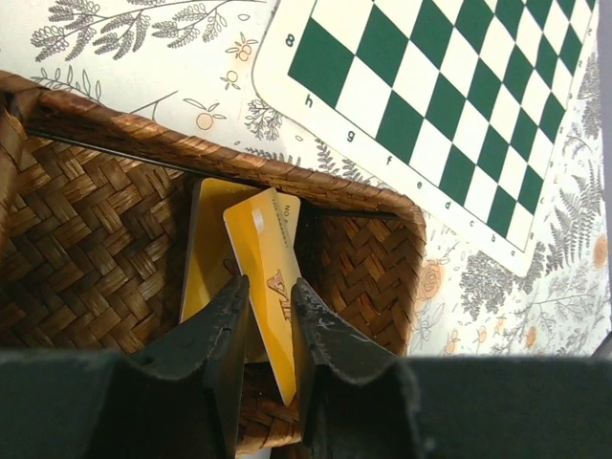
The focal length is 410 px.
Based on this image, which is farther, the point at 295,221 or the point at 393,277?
the point at 295,221

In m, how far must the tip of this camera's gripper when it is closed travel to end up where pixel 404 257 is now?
0.065

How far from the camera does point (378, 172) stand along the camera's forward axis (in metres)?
0.270

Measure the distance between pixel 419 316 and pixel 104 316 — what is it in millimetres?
222

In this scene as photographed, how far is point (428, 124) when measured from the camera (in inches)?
11.68

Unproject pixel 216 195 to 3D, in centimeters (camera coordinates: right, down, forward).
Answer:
(-4.0, -1.5, 18.2)

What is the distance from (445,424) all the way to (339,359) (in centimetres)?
4.6

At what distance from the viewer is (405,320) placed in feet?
0.576

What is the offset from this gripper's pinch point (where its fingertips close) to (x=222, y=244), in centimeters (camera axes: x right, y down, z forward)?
(-2.4, -1.4, 3.6)

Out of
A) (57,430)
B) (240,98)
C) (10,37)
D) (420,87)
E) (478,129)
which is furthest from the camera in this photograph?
(478,129)

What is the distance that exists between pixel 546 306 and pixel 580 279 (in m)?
0.084

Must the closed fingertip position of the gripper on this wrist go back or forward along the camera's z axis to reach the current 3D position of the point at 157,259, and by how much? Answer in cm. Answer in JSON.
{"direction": "forward", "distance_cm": 3.5}

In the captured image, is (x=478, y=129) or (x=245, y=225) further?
(x=478, y=129)

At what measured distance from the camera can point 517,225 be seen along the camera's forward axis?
386mm

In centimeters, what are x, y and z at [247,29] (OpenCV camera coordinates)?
(-3.0, -10.0, 20.4)

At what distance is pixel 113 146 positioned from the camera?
0.153 metres

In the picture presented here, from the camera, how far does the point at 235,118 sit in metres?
0.205

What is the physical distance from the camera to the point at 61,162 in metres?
0.156

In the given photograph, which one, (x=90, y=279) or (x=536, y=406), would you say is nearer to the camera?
(x=536, y=406)

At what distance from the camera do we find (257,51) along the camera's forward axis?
0.209 meters

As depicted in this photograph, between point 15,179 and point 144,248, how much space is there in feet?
0.307

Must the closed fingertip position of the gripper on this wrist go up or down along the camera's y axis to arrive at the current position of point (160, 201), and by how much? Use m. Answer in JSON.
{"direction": "up", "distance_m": 0.033}

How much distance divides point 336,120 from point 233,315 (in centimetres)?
16.8

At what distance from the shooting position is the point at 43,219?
15.4 centimetres

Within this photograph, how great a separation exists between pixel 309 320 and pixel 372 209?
0.319 feet

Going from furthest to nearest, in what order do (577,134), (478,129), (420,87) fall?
(577,134)
(478,129)
(420,87)

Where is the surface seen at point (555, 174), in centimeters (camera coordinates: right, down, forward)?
(24.5, -5.4, 42.4)
